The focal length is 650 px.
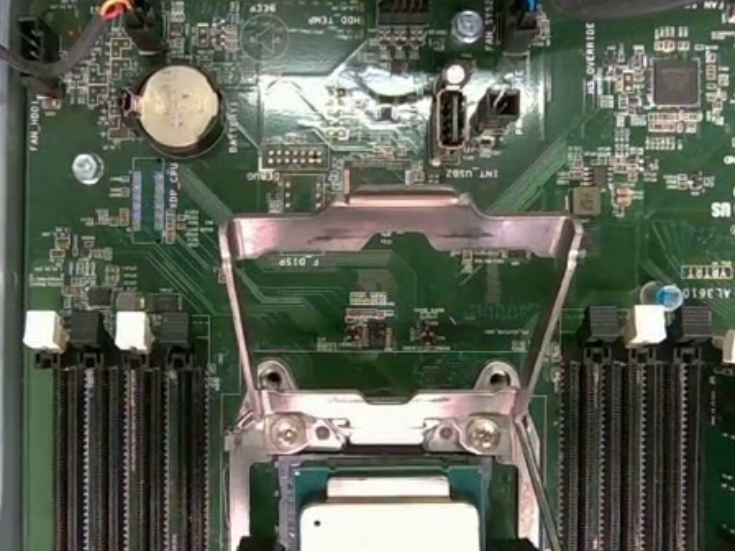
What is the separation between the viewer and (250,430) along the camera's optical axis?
15.5 centimetres

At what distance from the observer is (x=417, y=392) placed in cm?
15.6

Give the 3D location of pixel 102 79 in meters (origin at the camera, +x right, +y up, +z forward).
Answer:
(-0.066, 0.049, 0.162)

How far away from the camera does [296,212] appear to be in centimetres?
16.1

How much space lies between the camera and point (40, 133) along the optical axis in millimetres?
161

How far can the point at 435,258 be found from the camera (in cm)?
16.1

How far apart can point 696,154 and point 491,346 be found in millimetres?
70

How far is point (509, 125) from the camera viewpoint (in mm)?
163

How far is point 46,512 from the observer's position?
15.3 cm

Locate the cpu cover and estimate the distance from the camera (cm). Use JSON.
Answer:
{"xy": [402, 225], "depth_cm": 16.1}

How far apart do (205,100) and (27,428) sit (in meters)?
0.09

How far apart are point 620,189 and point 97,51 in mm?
135

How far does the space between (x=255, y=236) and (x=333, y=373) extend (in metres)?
0.04

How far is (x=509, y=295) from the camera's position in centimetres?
16.1

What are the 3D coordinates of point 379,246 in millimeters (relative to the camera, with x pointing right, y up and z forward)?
(3, 7, 161)
